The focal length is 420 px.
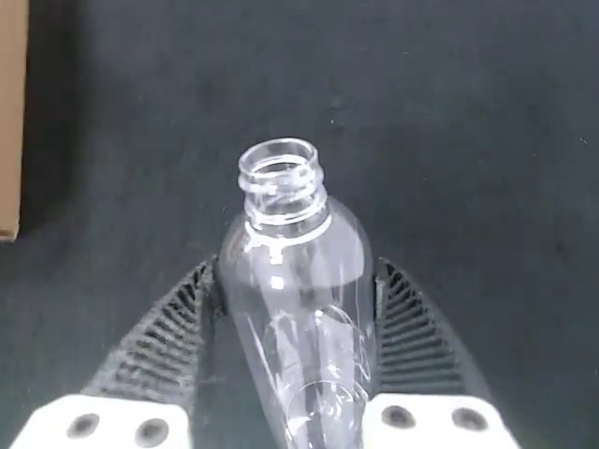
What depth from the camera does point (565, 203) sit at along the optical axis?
0.767 feet

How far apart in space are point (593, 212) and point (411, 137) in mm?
108

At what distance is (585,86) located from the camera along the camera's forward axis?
0.242m

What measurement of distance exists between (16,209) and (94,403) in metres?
0.173

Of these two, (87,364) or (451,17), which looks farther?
(451,17)

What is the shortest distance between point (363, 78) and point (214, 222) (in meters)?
0.115

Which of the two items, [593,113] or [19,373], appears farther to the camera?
[593,113]

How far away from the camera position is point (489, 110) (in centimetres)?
23.9

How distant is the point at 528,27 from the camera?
0.805 ft

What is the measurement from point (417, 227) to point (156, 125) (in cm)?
15.2

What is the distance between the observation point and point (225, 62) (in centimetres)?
23.6

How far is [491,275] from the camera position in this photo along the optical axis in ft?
0.748

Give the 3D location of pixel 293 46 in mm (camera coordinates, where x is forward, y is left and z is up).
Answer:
(239, 1, 97)

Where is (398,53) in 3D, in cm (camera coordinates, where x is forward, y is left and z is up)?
(24.1, -5.8, 9.4)

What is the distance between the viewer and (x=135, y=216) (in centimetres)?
22.5

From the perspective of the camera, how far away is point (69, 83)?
0.760 feet
